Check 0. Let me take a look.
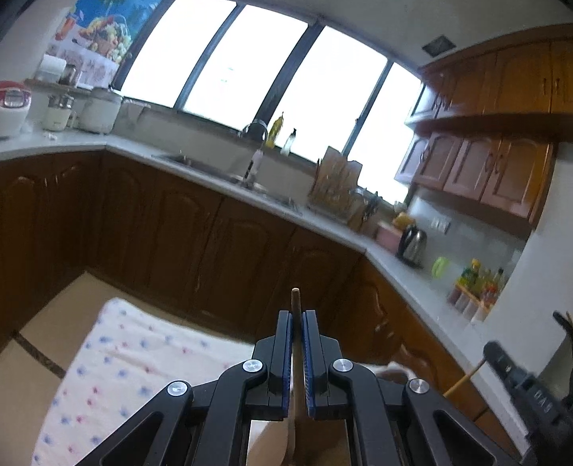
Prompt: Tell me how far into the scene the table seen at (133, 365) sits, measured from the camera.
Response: Around 183 millimeters.

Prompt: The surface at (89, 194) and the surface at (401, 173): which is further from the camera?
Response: The surface at (401, 173).

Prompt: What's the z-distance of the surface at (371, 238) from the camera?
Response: Around 1550 millimeters.

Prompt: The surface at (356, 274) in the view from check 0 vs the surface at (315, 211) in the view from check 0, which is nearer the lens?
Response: The surface at (356, 274) in the view from check 0.

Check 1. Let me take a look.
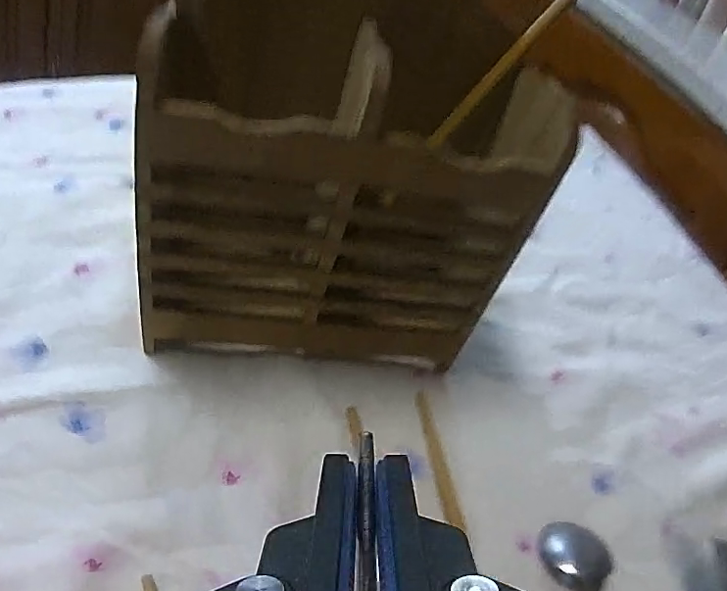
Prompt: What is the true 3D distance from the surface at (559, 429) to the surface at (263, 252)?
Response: Around 162 millimeters.

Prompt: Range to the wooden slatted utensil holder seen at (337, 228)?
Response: Around 199 millimeters.

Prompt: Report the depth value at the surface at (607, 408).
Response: Around 286 millimeters.

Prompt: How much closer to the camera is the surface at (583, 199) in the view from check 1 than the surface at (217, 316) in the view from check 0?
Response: 749 millimeters.

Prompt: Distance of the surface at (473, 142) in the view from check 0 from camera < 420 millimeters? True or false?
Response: False.

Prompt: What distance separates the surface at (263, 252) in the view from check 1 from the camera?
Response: Around 203 millimeters.

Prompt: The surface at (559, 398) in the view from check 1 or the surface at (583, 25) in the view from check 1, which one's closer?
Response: The surface at (559, 398) in the view from check 1.

